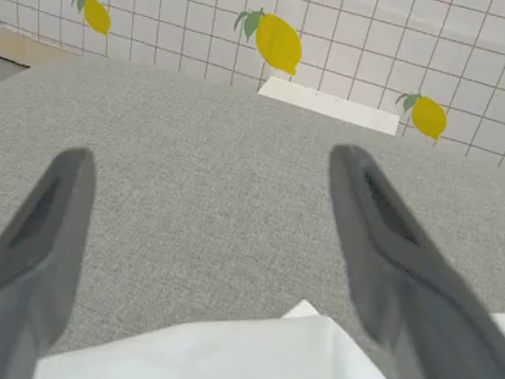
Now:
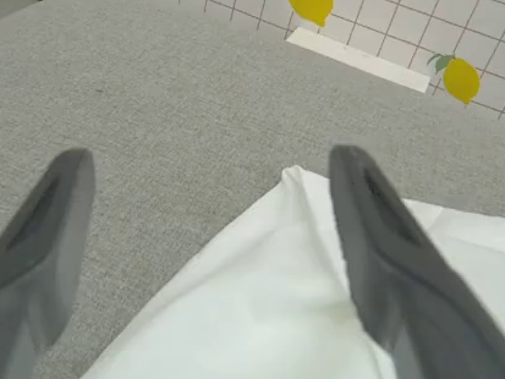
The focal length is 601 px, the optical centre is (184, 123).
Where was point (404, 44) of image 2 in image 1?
[371, 86]
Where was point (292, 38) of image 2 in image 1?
[264, 89]
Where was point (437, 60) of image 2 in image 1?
[404, 100]
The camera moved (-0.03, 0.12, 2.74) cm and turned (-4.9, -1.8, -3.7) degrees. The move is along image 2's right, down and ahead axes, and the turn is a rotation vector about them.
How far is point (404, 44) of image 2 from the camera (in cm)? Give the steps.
Same point in image 1: (371, 86)
Lens distortion: small
Without the rotation = (371, 86) rotated by (4.9, 1.8, 3.7) degrees = (397, 46)
Parallax in x = 397 − 404 = -7 px, too small to triangulate
Estimated depth ≈ 91.1 cm
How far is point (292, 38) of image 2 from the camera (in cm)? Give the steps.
Same point in image 1: (264, 89)
Lens distortion: small
Without the rotation = (264, 89) rotated by (4.9, 1.8, 3.7) degrees = (288, 43)
Parallax in y = 43 − 38 = 5 px, too small to triangulate
Estimated depth ≈ 95.1 cm
